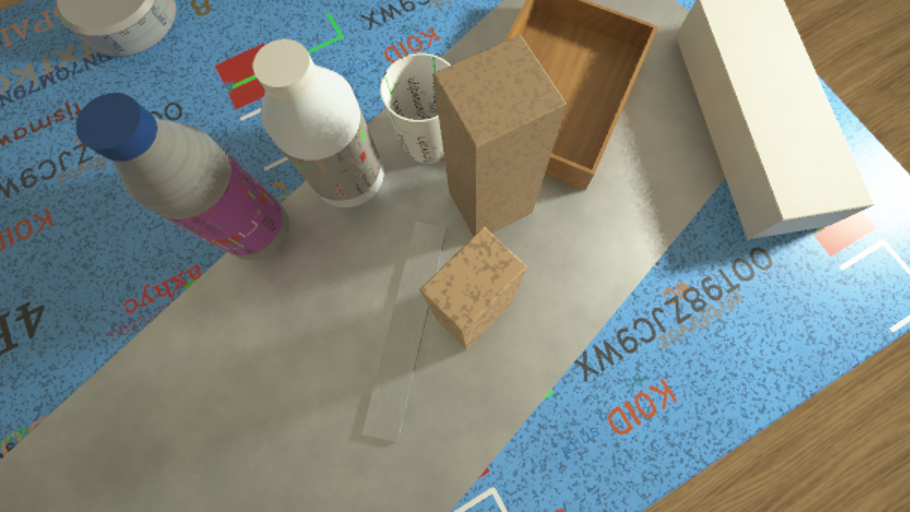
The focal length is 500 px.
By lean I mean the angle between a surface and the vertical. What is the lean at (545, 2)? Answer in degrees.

0

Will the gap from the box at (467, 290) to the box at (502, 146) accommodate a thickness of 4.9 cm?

Nope.

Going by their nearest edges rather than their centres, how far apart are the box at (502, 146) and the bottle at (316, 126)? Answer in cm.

5.4

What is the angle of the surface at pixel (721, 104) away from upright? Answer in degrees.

0

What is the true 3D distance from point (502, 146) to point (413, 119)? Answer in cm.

18.6

